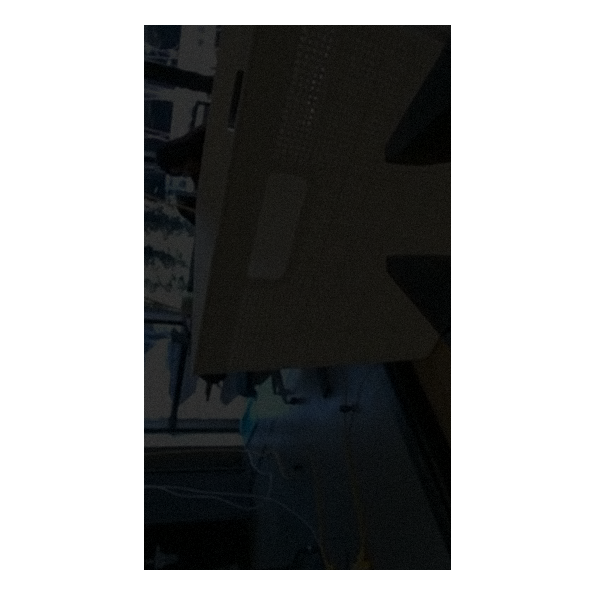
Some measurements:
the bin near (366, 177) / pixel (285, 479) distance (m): 3.78
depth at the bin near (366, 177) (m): 0.27
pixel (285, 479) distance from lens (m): 3.74
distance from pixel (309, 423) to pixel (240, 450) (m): 1.83
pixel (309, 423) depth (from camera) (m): 3.33
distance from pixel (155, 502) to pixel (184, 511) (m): 0.27
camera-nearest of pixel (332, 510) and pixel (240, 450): pixel (332, 510)
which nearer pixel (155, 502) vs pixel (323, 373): pixel (323, 373)
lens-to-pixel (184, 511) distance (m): 4.30
